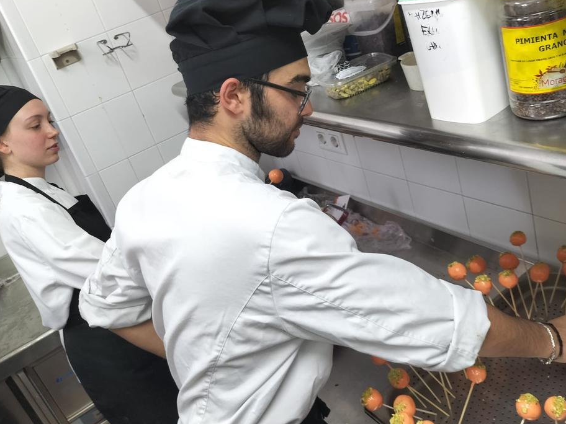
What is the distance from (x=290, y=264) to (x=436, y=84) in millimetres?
426

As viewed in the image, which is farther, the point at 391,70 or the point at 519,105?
the point at 391,70

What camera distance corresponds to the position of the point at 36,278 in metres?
1.60

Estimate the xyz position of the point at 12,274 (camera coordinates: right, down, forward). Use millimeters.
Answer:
(-1191, 274, 2444)

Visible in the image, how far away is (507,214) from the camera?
135 centimetres

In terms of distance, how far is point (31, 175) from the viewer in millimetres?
1762

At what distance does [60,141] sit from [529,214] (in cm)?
170

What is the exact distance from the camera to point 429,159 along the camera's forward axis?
152 cm

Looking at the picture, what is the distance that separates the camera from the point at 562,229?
1226mm

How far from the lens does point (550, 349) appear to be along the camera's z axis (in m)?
0.95

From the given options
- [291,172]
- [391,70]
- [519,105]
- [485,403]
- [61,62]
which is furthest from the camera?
[291,172]

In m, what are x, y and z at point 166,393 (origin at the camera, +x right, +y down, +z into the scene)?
(-0.38, 0.60, 1.83)

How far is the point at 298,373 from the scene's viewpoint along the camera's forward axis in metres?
1.00

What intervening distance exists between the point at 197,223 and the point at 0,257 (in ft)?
6.44

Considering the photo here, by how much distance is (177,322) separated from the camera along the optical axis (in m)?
0.93

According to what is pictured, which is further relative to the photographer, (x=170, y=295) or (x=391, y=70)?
(x=391, y=70)

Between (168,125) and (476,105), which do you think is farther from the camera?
(168,125)

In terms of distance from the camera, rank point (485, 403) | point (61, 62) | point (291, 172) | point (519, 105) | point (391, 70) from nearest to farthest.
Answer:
point (519, 105) < point (485, 403) < point (391, 70) < point (61, 62) < point (291, 172)

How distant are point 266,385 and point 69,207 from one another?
1120 mm

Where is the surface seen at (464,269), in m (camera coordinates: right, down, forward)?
(0.40, 0.13, 1.19)

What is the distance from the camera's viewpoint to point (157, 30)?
212 cm

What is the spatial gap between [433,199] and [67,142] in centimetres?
132

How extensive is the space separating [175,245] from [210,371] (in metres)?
0.24
